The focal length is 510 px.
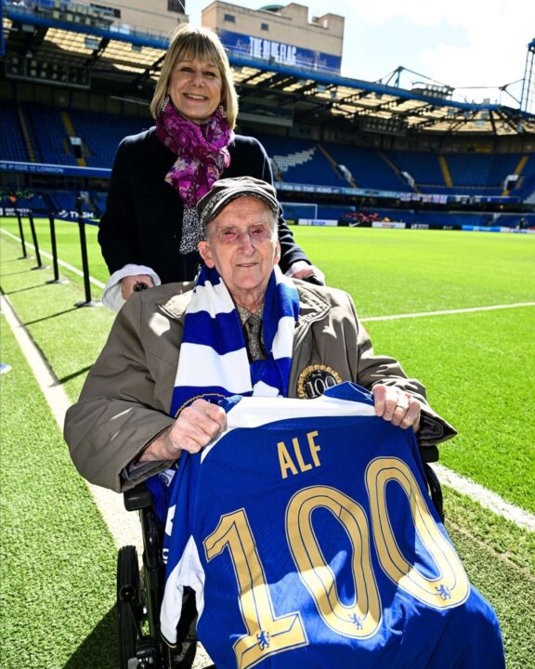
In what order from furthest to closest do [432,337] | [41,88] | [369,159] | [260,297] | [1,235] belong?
[369,159] > [41,88] > [1,235] > [432,337] > [260,297]

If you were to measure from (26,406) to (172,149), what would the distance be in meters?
2.37

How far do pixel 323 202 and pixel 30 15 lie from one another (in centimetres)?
2418

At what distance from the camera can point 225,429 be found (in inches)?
53.0

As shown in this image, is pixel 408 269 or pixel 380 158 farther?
pixel 380 158

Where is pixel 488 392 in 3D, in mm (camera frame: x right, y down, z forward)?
(1737, 457, 4047)

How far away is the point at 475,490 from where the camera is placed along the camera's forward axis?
2.62 metres

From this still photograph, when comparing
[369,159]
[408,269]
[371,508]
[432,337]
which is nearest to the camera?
[371,508]

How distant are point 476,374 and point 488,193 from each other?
159 feet

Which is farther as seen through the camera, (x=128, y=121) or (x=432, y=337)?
(x=128, y=121)

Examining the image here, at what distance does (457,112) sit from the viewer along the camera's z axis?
43844mm

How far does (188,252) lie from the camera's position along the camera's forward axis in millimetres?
2328

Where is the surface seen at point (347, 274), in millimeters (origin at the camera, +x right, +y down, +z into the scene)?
(1656, -1235, 10594)

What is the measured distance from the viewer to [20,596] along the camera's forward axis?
6.36ft

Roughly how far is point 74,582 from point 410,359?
3.61m

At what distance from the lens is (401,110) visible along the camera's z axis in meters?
42.8

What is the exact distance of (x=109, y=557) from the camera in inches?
85.7

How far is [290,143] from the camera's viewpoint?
43719mm

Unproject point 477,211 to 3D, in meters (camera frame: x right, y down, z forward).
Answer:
(19.01, -11.12, 46.44)

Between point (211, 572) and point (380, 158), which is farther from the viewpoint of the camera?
point (380, 158)

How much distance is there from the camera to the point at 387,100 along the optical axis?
40469 mm

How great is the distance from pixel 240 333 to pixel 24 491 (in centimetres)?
172

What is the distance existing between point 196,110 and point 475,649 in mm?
2110
